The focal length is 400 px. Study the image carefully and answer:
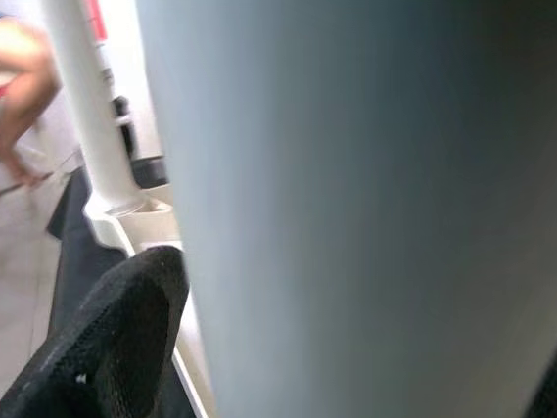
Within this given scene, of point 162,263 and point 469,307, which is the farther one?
point 162,263

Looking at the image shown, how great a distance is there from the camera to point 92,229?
1.169 ft

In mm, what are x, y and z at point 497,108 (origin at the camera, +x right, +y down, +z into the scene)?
(21, -10, 38)

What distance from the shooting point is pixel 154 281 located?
0.07m

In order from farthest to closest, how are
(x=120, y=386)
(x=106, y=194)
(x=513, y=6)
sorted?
(x=106, y=194) → (x=120, y=386) → (x=513, y=6)

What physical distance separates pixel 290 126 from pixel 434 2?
17 mm

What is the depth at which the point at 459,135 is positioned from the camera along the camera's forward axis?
3.9 centimetres

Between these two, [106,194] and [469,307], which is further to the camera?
[106,194]

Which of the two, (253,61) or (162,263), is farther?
(162,263)

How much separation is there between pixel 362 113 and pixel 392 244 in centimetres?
1.5

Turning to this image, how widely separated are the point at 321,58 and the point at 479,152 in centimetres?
1.9

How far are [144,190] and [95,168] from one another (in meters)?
0.05

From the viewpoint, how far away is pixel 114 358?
0.06 metres

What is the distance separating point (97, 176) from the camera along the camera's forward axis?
352 mm

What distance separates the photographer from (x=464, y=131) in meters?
0.04

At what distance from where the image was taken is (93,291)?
0.07 metres

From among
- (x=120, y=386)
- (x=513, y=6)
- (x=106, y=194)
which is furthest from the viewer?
(x=106, y=194)

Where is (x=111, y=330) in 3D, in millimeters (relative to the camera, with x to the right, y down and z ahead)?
(-26, 19, 61)

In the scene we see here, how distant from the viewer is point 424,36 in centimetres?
3.5

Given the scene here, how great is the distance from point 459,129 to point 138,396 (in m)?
0.07

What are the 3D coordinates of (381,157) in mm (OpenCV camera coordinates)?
(10, -5, 39)

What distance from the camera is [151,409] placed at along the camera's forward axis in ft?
0.24

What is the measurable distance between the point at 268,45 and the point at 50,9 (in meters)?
0.33
